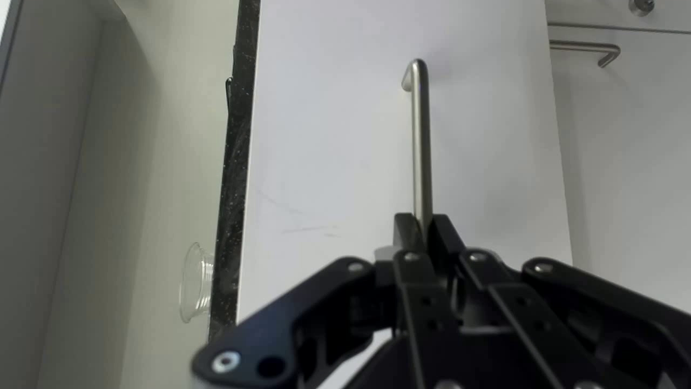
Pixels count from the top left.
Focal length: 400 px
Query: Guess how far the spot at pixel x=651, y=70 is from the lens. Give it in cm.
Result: I'd say 40.2 cm.
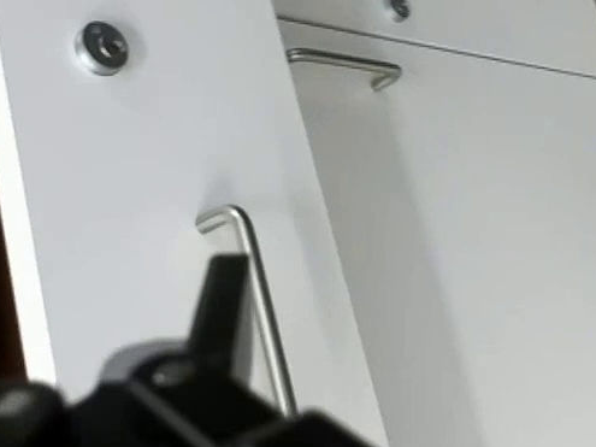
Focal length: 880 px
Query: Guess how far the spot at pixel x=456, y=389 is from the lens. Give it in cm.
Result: I'd say 57.5 cm.
